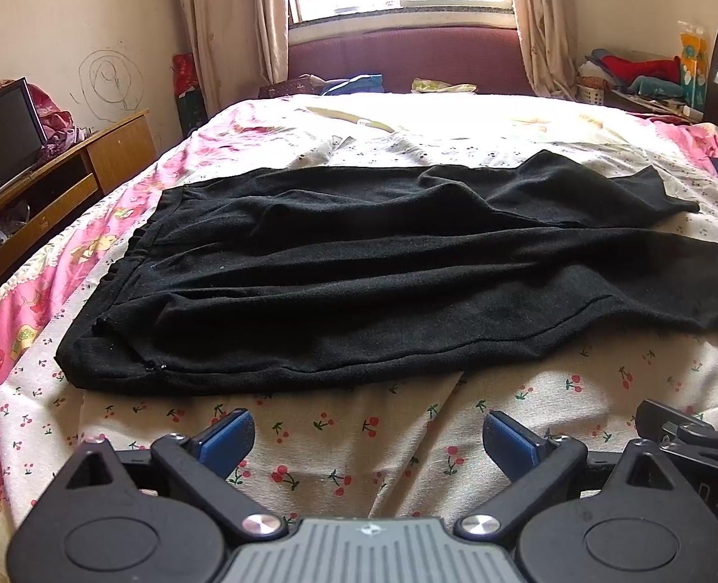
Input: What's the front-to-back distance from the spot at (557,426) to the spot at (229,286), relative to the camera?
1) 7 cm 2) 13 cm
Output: 2
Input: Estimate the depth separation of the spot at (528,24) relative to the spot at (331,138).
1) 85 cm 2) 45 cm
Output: 1
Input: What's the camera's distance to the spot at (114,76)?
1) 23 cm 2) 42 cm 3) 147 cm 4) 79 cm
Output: 3
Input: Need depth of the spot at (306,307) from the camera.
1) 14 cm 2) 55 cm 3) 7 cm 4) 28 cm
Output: 4
